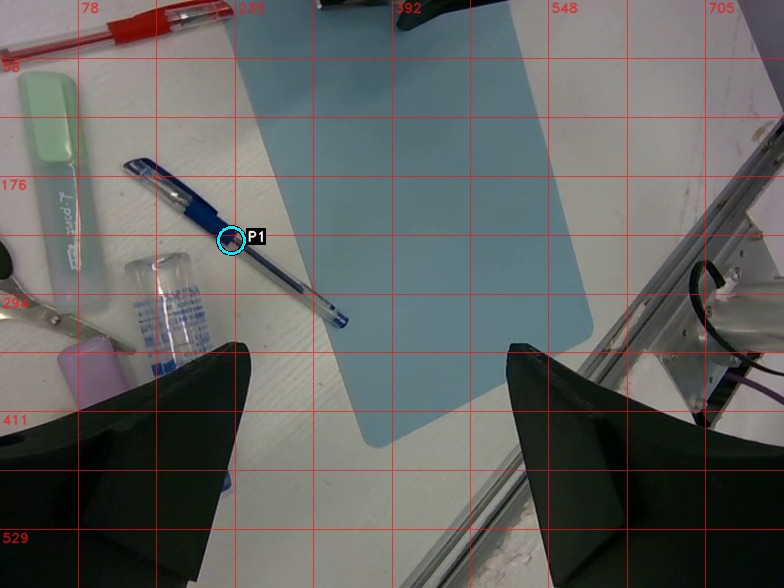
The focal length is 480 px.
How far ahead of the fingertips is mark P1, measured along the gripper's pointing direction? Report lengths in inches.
4.6 inches
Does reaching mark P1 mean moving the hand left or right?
Left
